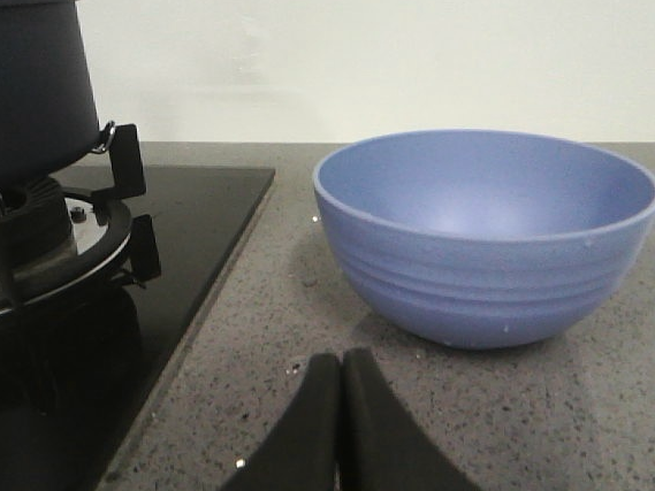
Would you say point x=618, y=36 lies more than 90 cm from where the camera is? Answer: Nope
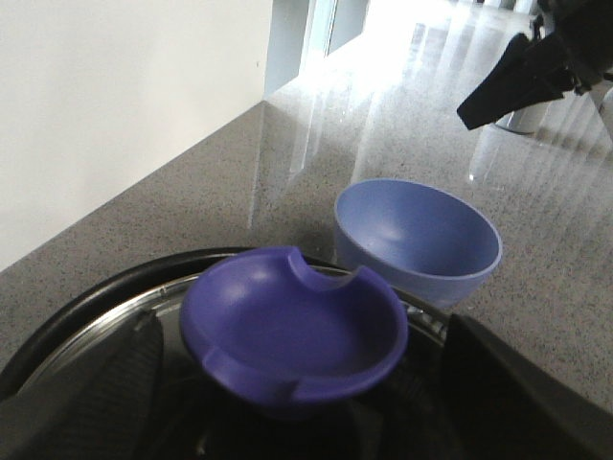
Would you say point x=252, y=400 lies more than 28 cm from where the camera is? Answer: Nope
